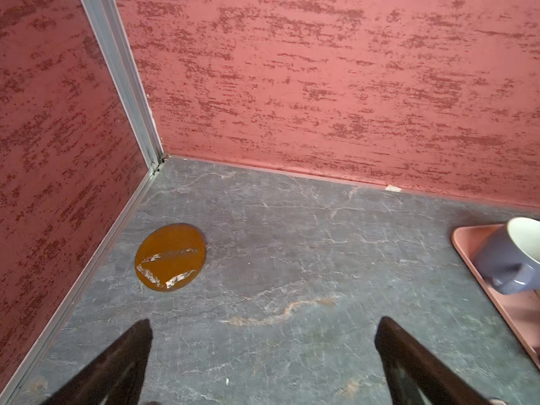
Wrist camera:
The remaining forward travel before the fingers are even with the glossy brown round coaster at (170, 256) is 233 millimeters.
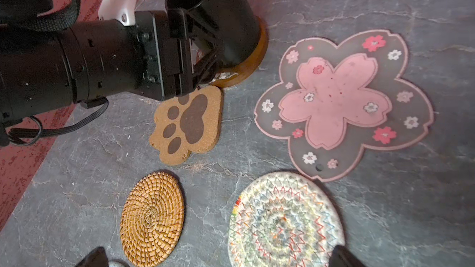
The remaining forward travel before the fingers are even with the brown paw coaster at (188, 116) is 243 millimeters.
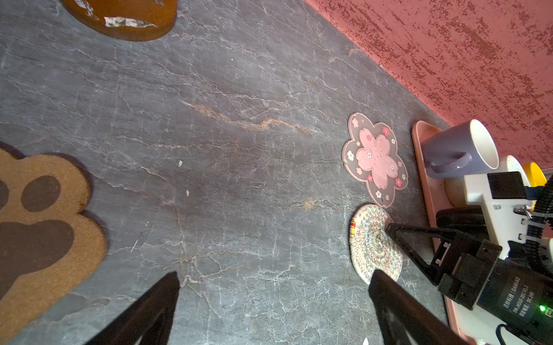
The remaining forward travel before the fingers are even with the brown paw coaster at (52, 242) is 44 millimeters.
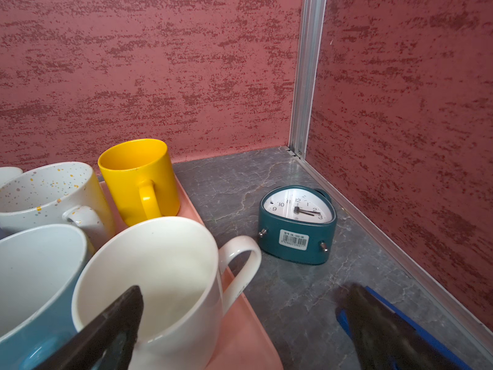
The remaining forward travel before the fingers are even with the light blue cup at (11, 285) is 40 millimeters.
